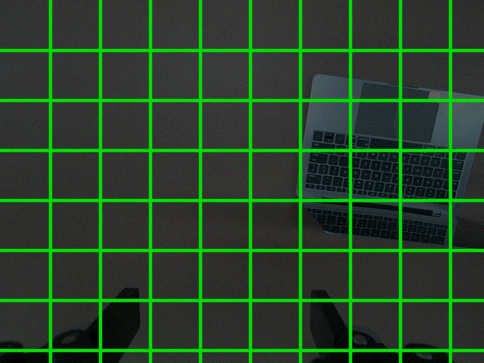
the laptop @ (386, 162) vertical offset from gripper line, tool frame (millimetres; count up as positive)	71
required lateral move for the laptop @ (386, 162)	right
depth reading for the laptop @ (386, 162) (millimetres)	509
